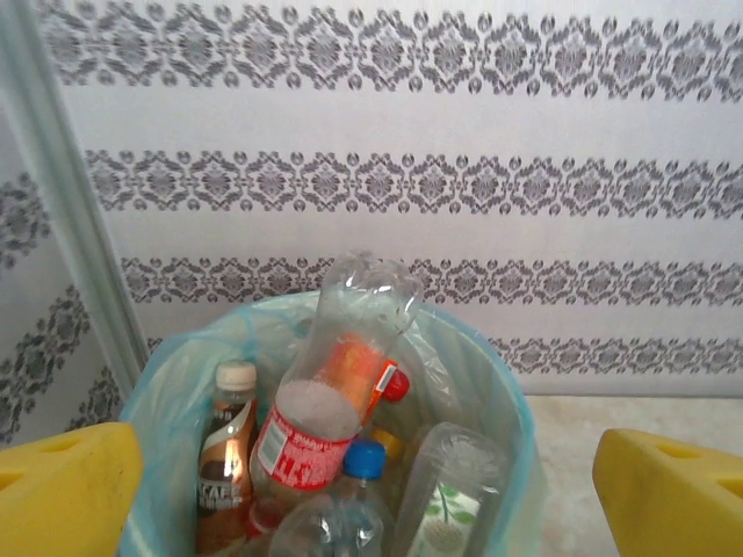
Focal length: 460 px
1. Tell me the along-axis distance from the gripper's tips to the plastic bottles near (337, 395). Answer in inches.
Around 7.2 in to go.
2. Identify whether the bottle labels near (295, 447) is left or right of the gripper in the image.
Confirmed: left.
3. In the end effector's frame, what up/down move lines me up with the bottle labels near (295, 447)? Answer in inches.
It's 6.1 in down.
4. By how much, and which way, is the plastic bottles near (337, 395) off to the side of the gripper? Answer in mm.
From here, 21 mm to the left.
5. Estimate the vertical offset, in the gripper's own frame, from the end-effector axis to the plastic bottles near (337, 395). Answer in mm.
It's 140 mm down.
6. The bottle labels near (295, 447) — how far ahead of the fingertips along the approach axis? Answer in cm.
Approx. 15.0 cm.
